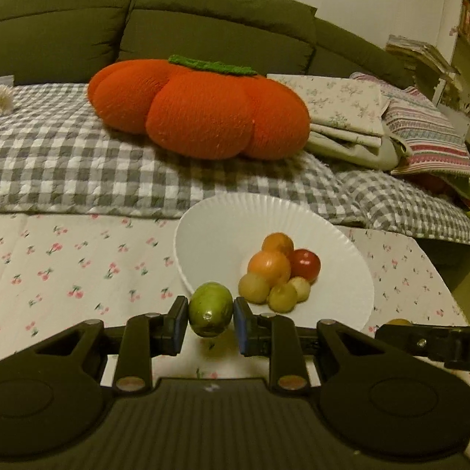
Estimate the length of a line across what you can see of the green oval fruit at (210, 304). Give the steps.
True span ≈ 3.1 cm
Endpoints: (210, 282), (210, 337)
Apparent span = 337 - 282 = 55 px
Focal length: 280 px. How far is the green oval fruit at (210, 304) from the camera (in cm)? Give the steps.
Depth = focal length * true span / apparent span = 280 * 3.1 / 55 = 15.8 cm
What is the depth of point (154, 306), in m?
0.234
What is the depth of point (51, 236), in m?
0.271
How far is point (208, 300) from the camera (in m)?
0.146
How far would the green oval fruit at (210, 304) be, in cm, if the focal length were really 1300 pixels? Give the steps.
Depth = focal length * true span / apparent span = 1300 * 3.1 / 55 = 73.3 cm
